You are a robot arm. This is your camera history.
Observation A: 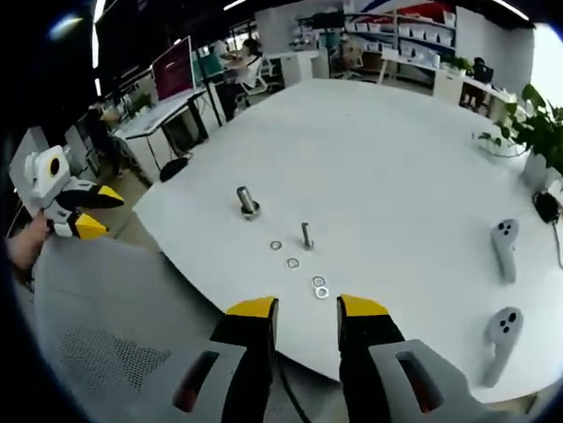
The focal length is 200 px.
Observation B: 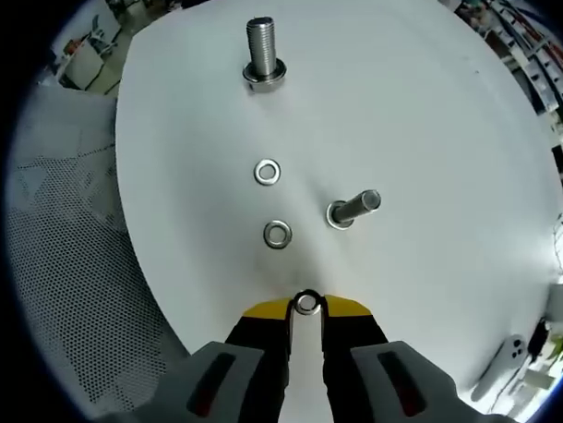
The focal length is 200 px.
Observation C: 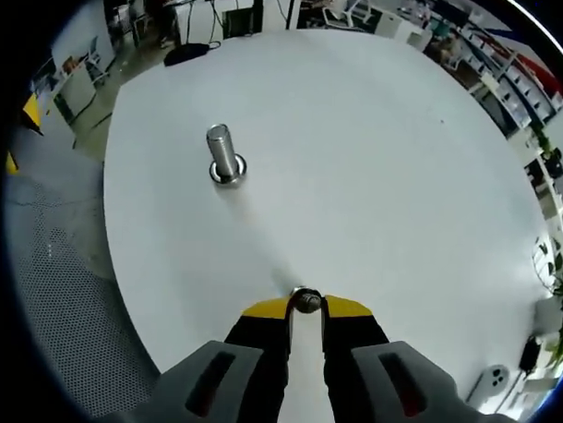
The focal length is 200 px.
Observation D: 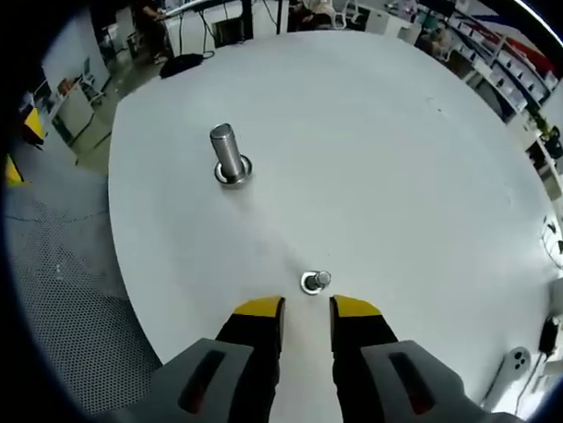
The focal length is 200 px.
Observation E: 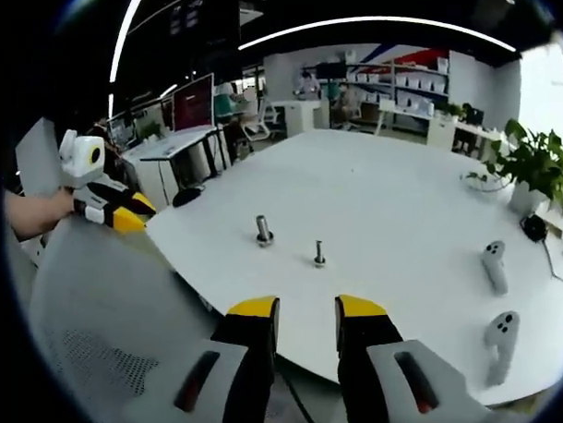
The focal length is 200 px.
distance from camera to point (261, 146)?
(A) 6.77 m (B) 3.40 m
B
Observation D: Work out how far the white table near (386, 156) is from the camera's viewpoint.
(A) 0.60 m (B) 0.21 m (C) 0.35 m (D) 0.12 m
B
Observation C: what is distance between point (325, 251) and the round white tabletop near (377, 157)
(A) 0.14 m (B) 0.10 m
A
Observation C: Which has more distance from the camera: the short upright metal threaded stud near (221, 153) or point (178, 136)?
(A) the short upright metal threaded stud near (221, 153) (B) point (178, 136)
B
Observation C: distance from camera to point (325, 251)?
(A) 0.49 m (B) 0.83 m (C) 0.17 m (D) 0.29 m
C
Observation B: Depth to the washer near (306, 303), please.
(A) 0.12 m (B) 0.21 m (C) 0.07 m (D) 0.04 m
A
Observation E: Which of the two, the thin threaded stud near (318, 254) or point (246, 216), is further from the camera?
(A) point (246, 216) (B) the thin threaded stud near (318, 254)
A
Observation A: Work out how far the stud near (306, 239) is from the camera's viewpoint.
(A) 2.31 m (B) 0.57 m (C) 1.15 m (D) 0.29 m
D
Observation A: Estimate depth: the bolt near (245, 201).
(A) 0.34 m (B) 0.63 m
A
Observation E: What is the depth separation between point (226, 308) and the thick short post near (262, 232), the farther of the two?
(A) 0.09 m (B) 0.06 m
A
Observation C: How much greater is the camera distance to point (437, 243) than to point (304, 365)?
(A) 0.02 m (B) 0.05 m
B
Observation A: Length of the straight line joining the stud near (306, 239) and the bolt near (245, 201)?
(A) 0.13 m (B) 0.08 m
A
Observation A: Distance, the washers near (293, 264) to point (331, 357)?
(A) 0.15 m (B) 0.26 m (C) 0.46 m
A
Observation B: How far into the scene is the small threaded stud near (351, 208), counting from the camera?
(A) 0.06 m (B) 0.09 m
B
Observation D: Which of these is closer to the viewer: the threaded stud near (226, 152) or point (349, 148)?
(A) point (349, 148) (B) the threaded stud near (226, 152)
B
